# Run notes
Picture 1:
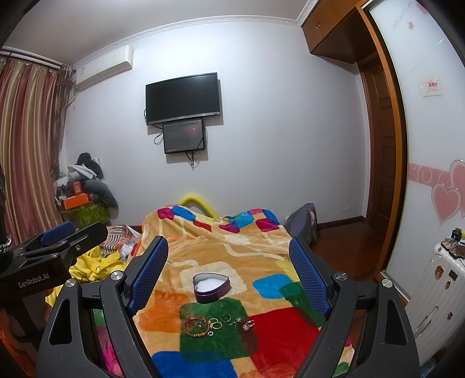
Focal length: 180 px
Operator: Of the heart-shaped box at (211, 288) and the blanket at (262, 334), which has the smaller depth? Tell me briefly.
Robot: The blanket, by the look of it.
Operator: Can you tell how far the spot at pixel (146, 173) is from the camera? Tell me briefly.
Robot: 5.6 ft.
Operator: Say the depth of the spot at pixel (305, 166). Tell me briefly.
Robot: About 5.6 ft.
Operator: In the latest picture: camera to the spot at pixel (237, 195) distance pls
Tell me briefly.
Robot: 5.8 ft.
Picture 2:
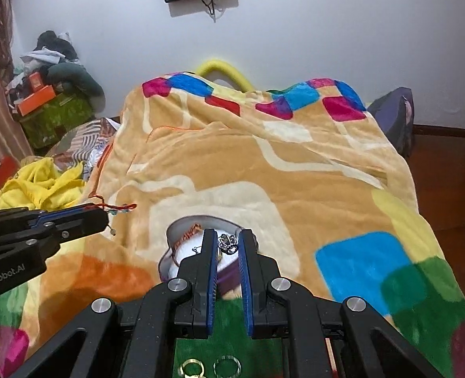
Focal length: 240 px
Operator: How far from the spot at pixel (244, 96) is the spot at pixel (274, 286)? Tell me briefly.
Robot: Around 2.6 ft.
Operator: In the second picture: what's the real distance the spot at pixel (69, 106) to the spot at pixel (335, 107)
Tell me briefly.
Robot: Just about 5.5 ft.
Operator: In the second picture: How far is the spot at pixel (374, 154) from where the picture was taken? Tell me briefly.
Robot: Maybe 1.6 ft.
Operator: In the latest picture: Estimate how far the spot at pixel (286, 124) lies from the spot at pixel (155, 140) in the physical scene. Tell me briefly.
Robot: 1.1 ft
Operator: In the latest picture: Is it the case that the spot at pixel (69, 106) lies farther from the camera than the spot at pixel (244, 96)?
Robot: yes
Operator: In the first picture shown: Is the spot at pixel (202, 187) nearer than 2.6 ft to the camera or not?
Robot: no
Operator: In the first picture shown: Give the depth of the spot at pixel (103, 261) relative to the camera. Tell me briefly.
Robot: Approximately 2.1 ft.
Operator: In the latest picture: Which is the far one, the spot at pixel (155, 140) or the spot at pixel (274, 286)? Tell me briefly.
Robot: The farther one is the spot at pixel (155, 140).
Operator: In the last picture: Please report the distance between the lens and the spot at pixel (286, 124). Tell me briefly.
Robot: I'd say 2.1 ft.
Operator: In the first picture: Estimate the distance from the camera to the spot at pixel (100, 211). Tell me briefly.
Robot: Estimated at 5.3 ft.
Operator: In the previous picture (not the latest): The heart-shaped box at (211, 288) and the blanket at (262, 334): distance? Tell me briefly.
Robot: Just about 0.6 ft.
